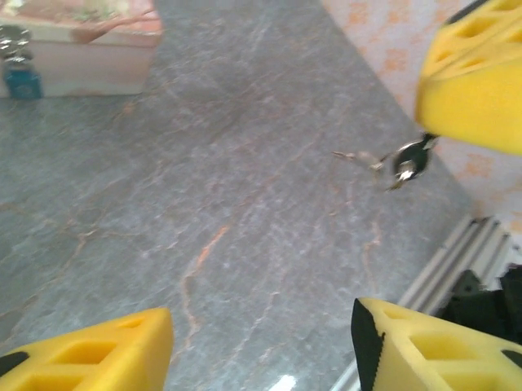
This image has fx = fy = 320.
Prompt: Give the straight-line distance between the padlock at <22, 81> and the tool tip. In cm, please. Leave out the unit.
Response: 30.0

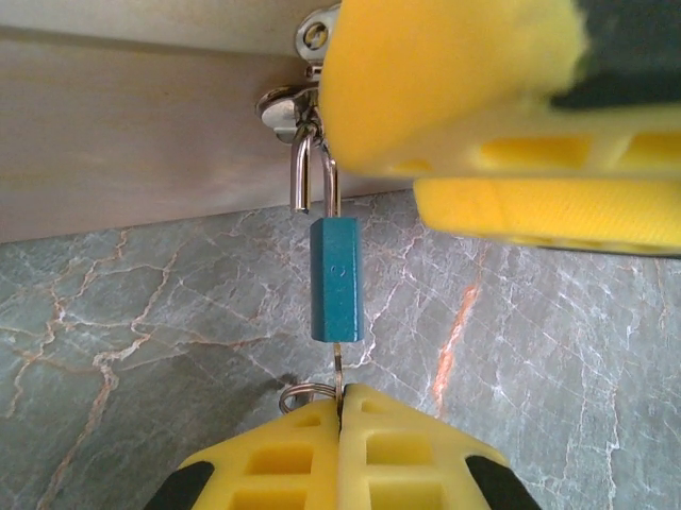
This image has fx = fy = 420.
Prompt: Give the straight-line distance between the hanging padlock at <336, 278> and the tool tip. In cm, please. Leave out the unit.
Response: 3.3

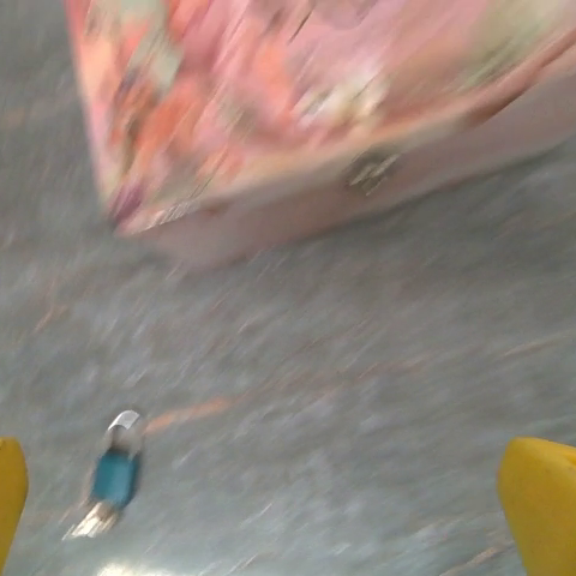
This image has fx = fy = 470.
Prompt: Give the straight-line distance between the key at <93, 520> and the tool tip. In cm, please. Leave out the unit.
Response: 23.1

